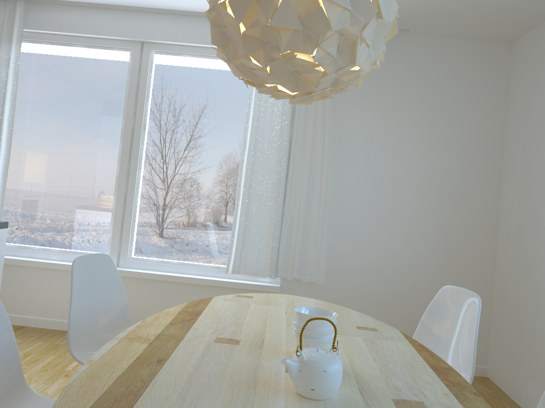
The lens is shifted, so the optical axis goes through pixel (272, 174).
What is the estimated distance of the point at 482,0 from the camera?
124 inches

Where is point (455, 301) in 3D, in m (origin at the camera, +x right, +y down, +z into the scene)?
(0.92, 0.64, 2.36)

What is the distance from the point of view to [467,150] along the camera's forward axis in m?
3.82

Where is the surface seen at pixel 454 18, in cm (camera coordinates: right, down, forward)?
(134, -116, 348)

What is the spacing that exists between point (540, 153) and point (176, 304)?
9.69 ft

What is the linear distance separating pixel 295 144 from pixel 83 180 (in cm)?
183

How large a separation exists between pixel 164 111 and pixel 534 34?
117 inches

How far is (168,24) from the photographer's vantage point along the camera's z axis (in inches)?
156

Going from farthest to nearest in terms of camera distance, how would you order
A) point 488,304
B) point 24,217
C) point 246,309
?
point 24,217
point 488,304
point 246,309

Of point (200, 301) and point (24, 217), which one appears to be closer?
point (200, 301)

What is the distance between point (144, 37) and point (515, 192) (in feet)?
10.5

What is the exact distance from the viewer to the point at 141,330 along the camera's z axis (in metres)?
1.73

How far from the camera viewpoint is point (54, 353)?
131 inches

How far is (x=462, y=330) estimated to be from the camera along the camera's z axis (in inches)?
89.0

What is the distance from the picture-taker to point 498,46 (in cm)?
385

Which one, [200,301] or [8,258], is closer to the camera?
[200,301]

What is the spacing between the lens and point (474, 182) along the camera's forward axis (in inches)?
150

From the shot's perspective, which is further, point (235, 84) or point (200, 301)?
point (235, 84)

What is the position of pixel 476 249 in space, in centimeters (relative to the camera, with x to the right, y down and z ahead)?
(164, 60, 379)

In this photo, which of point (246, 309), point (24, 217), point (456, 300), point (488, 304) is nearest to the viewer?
point (246, 309)

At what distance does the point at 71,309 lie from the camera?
208 cm

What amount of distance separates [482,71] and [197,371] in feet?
11.3

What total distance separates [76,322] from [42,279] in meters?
2.05
